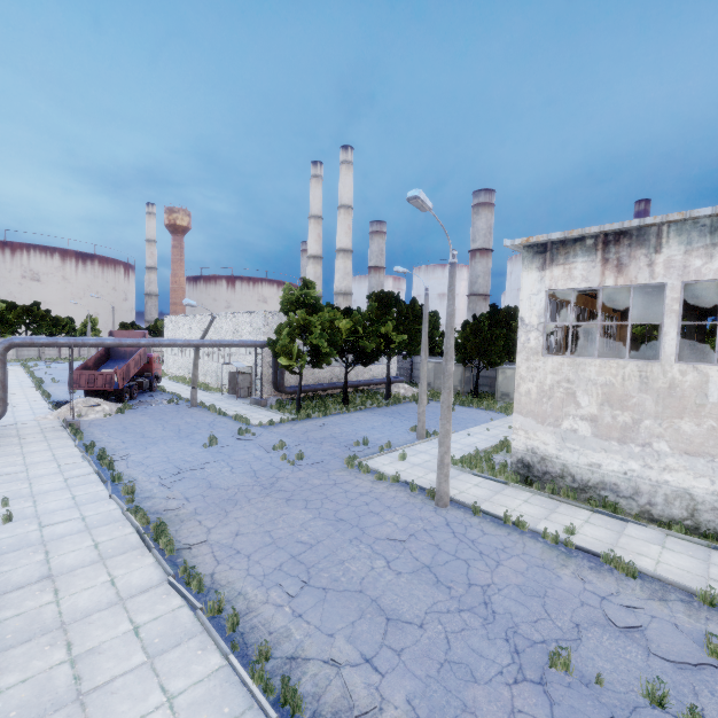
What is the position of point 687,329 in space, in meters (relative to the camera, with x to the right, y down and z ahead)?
(20.66, -1.84, 22.96)

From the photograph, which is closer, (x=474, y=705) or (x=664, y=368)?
(x=474, y=705)

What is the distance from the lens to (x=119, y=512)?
39.4ft

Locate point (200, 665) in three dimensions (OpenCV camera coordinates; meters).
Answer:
(-2.83, 5.47, 6.55)

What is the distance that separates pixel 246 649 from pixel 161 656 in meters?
1.50

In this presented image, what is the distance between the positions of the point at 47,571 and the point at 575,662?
461 inches

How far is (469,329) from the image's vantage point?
115 ft

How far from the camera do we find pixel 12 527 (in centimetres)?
1093

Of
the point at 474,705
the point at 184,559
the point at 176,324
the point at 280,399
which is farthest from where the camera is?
the point at 176,324

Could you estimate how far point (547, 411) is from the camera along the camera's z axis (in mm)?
14596

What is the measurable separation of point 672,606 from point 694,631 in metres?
0.83

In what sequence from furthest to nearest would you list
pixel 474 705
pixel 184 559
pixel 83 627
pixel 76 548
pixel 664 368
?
pixel 664 368, pixel 76 548, pixel 184 559, pixel 83 627, pixel 474 705

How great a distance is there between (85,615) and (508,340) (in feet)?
119

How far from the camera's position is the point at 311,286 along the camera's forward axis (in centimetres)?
2727

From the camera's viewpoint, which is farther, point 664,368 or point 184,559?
point 664,368

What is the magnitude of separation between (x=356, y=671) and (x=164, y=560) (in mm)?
5862

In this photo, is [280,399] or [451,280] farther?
[280,399]

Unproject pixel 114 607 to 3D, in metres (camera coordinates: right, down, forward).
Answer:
(-5.25, 5.32, 7.88)

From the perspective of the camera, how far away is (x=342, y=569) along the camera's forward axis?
9.36 m

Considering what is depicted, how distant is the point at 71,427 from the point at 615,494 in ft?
86.5

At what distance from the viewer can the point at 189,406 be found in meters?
29.2

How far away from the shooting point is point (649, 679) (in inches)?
255

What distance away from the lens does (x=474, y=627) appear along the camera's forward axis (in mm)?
7567
